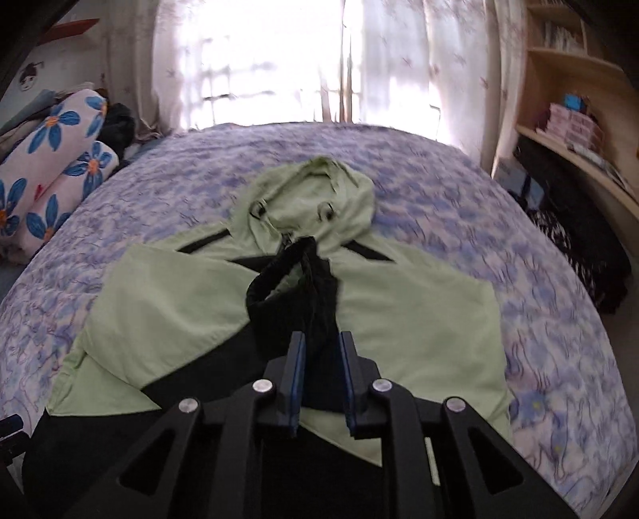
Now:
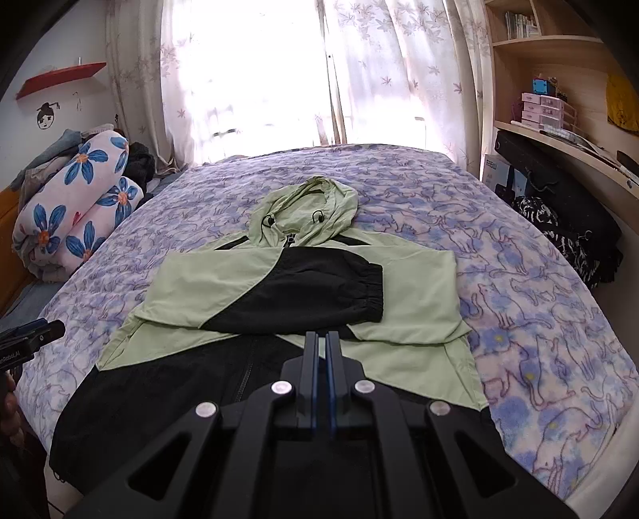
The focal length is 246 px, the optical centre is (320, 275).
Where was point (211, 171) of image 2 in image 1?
[196, 138]
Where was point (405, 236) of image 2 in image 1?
[434, 252]
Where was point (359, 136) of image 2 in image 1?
[366, 116]
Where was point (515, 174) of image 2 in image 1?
[531, 184]
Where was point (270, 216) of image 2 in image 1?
[261, 205]
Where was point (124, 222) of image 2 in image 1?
[92, 194]
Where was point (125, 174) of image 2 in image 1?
[99, 138]
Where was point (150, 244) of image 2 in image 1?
[113, 226]
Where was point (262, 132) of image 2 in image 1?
[259, 100]
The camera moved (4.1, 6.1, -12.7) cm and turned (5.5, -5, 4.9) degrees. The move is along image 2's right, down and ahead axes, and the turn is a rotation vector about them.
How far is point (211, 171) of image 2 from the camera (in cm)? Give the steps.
Same point in image 1: (196, 138)
Lens distortion: too large to triangulate
Depth by eye ≈ 108.9 cm
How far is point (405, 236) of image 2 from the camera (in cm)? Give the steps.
Same point in image 1: (434, 252)
Lens distortion: too large to triangulate
Depth by eye ≈ 48.9 cm
